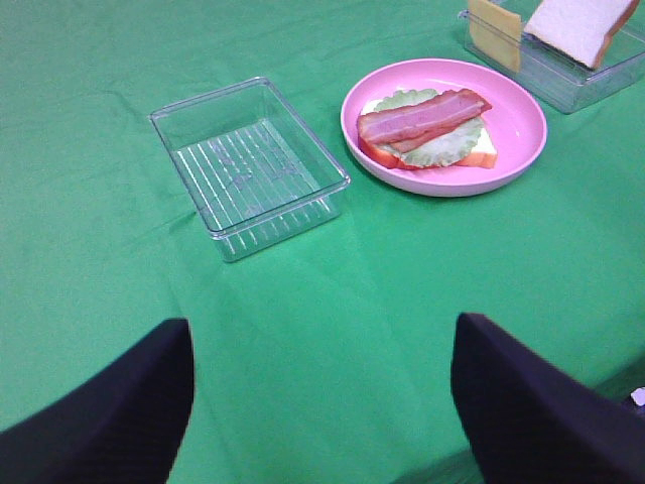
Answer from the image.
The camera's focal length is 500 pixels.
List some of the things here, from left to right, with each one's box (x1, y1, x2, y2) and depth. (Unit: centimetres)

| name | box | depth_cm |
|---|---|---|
| clear plastic basket | [150, 78, 350, 261] | 51.3 |
| pink plate | [341, 58, 547, 197] | 53.9 |
| bacon slice | [358, 89, 492, 152] | 50.5 |
| bread slice | [358, 128, 498, 170] | 50.0 |
| green lettuce leaf | [374, 89, 484, 167] | 49.8 |
| clear plastic basket | [460, 0, 645, 113] | 55.0 |
| yellow cheese slice | [468, 0, 522, 72] | 60.4 |
| bread slice | [524, 0, 639, 69] | 60.9 |

